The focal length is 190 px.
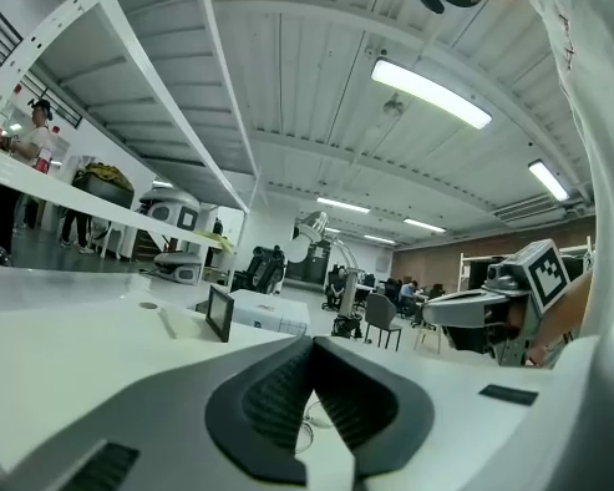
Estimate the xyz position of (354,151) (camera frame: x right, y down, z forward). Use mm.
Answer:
(749, -1494, 2734)

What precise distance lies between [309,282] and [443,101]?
496.6 centimetres

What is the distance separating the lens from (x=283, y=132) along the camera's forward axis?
2.60 meters

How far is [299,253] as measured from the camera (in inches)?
15.02

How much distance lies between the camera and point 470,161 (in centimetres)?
213.3

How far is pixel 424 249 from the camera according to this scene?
523.4 centimetres

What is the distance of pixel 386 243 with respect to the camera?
530.3 centimetres

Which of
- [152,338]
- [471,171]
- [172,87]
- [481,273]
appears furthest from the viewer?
[481,273]

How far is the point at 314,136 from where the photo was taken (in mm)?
2572

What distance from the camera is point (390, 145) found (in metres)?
2.39

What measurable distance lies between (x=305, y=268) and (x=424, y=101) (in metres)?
4.67

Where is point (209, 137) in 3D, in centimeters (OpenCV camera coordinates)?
(-81.3, -89.4, 133.5)

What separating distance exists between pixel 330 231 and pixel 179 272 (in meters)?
4.05

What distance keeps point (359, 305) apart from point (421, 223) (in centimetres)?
269.0

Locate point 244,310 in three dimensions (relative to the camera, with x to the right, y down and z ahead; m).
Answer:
(-0.375, 0.396, 1.075)

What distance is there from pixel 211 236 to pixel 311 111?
77.94 inches

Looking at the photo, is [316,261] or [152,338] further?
[316,261]

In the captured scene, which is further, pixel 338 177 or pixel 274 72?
pixel 338 177

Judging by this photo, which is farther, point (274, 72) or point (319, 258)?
point (319, 258)

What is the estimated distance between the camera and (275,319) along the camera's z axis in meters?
1.07

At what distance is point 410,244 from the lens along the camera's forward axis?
5312 millimetres

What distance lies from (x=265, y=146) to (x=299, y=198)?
72.26 inches

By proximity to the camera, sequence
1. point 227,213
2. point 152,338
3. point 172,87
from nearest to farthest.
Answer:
point 152,338
point 172,87
point 227,213
